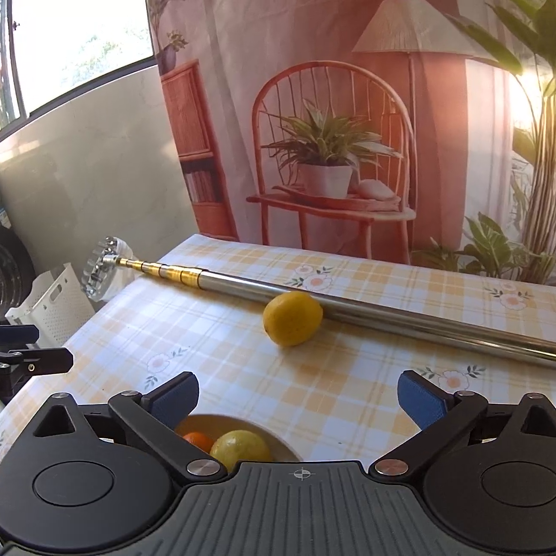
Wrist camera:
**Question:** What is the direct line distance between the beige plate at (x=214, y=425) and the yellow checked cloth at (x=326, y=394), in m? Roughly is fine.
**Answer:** 0.11 m

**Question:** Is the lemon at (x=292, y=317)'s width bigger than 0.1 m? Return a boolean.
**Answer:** False

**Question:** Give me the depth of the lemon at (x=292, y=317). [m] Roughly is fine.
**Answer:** 0.32 m

